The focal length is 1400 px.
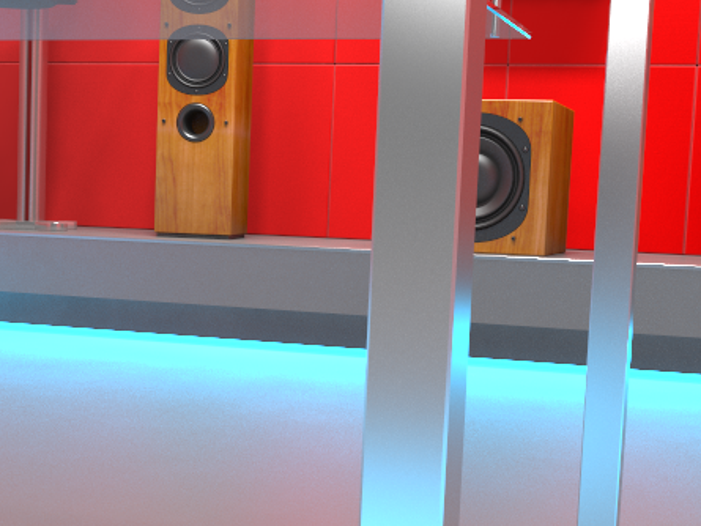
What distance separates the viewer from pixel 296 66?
410 centimetres

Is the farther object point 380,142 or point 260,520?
point 260,520

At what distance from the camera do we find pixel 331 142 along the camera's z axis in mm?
4079

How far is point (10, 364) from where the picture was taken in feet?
9.34

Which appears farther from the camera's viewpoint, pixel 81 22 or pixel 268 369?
pixel 268 369

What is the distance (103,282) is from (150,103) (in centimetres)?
97

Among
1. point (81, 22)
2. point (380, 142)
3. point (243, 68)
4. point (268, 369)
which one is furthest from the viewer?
point (243, 68)

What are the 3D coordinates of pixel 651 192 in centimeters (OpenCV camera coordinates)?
(80, -19, 383)

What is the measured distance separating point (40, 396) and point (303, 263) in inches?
38.6

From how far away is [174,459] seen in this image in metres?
1.91

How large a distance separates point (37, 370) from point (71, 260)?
72cm

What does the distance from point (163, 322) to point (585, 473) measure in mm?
2771

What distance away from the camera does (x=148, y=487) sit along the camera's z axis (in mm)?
1718

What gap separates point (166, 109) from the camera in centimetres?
361

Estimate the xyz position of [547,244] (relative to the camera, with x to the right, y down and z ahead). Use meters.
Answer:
(0.46, -0.04, 3.33)

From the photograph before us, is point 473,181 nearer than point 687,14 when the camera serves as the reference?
Yes

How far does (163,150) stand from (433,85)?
327cm

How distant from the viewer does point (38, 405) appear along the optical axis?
233cm

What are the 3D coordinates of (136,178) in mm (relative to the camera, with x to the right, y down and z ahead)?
(-655, -257, 4258)

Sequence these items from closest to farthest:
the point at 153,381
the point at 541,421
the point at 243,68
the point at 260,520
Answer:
the point at 260,520, the point at 541,421, the point at 153,381, the point at 243,68

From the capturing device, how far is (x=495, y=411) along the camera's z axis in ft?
8.19

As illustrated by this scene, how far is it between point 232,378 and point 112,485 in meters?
1.07

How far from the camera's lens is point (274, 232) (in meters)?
4.14
